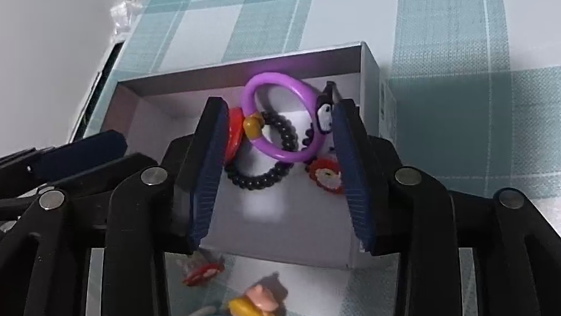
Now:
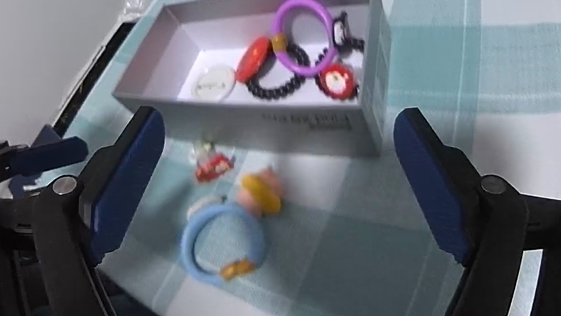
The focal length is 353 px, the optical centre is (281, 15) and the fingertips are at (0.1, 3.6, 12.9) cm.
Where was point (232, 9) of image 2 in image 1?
[194, 83]
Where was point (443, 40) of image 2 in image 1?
[463, 97]
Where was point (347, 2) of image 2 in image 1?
[334, 72]
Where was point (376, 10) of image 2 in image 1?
[370, 82]
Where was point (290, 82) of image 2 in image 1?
[275, 168]
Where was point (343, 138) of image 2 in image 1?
[342, 245]
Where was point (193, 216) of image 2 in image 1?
out of view
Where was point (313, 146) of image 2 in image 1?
[309, 251]
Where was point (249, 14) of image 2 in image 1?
[215, 87]
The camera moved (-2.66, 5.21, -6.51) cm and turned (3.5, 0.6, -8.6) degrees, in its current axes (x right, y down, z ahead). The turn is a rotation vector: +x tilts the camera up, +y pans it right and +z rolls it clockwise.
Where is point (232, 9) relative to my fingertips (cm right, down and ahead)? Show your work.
Match in image 1: (194, 83)
Lens distortion: small
Corrected for the turn = (194, 83) rotated by (-3.5, -0.6, 8.6) degrees = (178, 91)
Parallax in y = 91 - 9 = 82 px
Pixels from centre = 91 - 15 = 76 px
Depth = (focal length × move down - pixels from centre × move ahead) / parallax = (353 × 5.21 - 76 × (-6.51)) / 82 = (1839.13 - (-494.76)) / 82 = 2333.89 / 82 = 28.5 cm
Right of the camera = (x - centre x) × depth / focal length = (232 - 281) × 28.5 / 353 = -4.0 cm
Down from the camera = (y - centre y) × depth / focal length = (9 - 15) × 28.5 / 353 = -0.5 cm
From the fingertips = (right, down, depth) - fingertips = (-4.0, -0.5, 28.5) - (0.1, 3.6, 12.9) = (-4.1, -4.1, 15.6) cm
Between the fingers? no
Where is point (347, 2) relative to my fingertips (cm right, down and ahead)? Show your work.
Match in image 1: (334, 72)
Lens distortion: small
Corrected for the turn = (334, 72) rotated by (-3.5, -0.6, 8.6) degrees = (320, 101)
Parallax in y = 101 - 2 = 99 px
Pixels from centre = 101 - 15 = 86 px
Depth = (focal length × move down - pixels from centre × move ahead) / parallax = (353 × 5.21 - 86 × (-6.51)) / 99 = (1839.13 - (-559.86)) / 99 = 2398.99 / 99 = 24.2 cm
Right of the camera = (x - centre x) × depth / focal length = (347 - 281) × 24.2 / 353 = 4.5 cm
Down from the camera = (y - centre y) × depth / focal length = (2 - 15) × 24.2 / 353 = -0.9 cm
From the fingertips = (right, down, depth) - fingertips = (4.5, -0.9, 24.2) - (0.1, 3.6, 12.9) = (4.4, -4.5, 11.3) cm
Between the fingers? no
